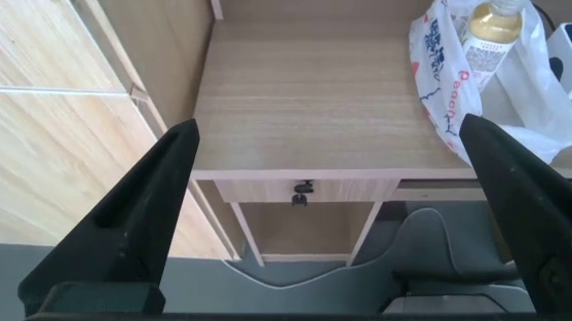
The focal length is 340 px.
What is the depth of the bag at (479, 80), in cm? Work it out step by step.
Actual size ≈ 18.9 cm
Edge pixels: (423, 102), (547, 54)
Apparent size = √((547 - 423)² + (102 - 54)²) = 133 px
Depth = focal length · actual size / apparent size = 340 · 18.9 / 133 = 48.3 cm
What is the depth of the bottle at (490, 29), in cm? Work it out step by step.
Actual size ≈ 6.1 cm
Edge pixels: (471, 17), (513, 44)
Apparent size = √((513 - 471)² + (44 - 17)²) = 50 px
Depth = focal length · actual size / apparent size = 340 · 6.1 / 50 = 41.5 cm
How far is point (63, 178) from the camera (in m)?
0.598
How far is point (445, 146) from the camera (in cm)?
47.0
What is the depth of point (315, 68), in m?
0.551
